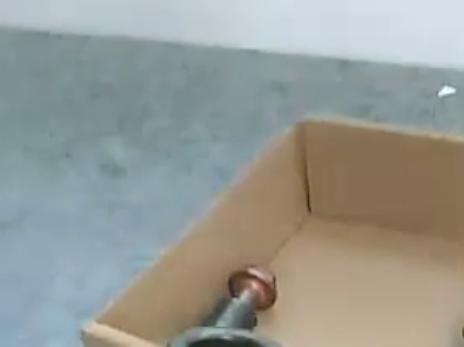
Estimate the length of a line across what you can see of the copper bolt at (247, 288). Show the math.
True span ≈ 1.9 cm
Edge pixels: (228, 288), (276, 288)
Apparent span = 276 - 228 = 48 px
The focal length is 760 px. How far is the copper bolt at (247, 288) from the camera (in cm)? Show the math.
Depth = focal length * true span / apparent span = 760 * 1.9 / 48 = 30.1 cm
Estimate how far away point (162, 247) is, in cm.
36.5
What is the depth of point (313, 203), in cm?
35.9
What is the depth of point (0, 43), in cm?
62.8
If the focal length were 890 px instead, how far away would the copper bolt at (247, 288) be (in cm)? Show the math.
Depth = focal length * true span / apparent span = 890 * 1.9 / 48 = 35.2 cm
